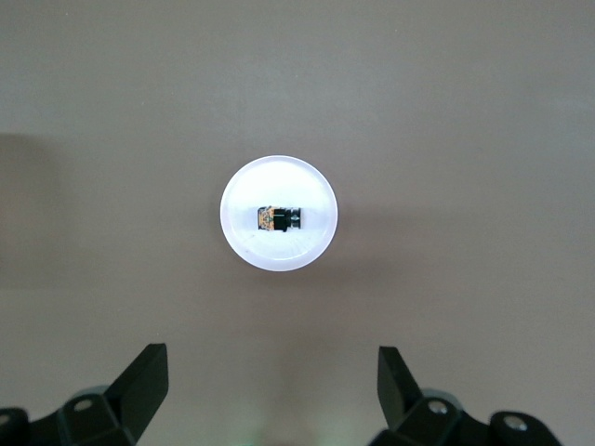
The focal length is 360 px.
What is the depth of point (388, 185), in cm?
57.4
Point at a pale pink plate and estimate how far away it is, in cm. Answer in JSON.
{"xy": [244, 244], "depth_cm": 59.3}
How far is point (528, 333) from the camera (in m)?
0.622
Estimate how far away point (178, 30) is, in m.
0.531
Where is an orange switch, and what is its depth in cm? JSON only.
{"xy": [281, 219], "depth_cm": 56.0}
